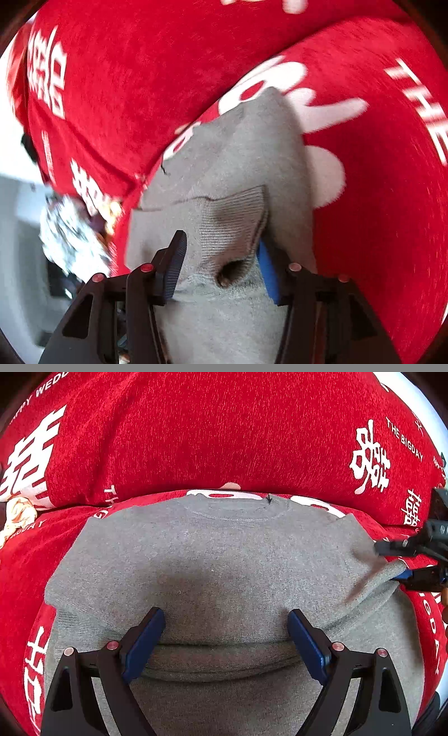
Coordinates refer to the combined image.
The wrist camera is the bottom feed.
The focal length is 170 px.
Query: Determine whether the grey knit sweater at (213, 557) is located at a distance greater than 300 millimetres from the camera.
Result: no
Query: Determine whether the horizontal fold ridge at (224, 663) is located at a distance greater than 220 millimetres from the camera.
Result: no
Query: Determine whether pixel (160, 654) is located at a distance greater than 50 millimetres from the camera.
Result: yes
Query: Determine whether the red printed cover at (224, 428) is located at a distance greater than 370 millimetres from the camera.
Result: no
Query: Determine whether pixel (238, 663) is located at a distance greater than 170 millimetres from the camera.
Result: no
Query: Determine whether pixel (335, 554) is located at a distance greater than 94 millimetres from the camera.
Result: yes
